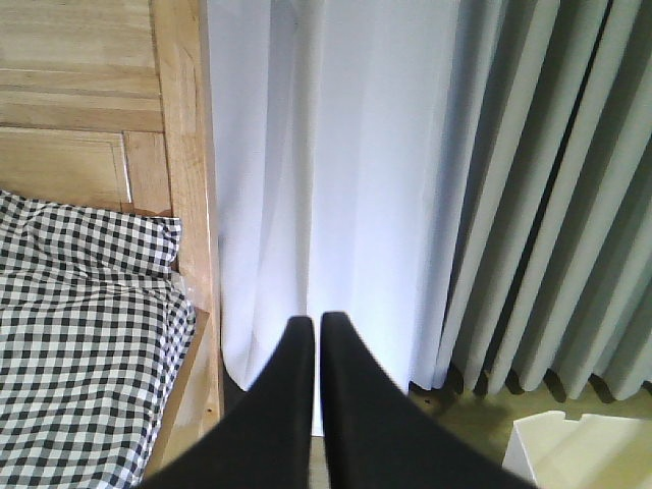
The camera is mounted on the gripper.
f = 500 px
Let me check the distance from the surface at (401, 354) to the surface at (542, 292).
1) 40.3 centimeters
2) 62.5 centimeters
1
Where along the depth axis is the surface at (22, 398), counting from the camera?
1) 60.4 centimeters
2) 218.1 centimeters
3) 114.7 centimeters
1
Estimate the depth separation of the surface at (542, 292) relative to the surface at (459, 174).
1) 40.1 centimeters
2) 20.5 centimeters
2
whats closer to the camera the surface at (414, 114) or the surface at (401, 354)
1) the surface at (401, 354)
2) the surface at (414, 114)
2
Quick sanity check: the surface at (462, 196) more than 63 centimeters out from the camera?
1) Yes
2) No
1
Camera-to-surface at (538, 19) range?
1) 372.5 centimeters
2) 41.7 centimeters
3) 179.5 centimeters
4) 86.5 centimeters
4
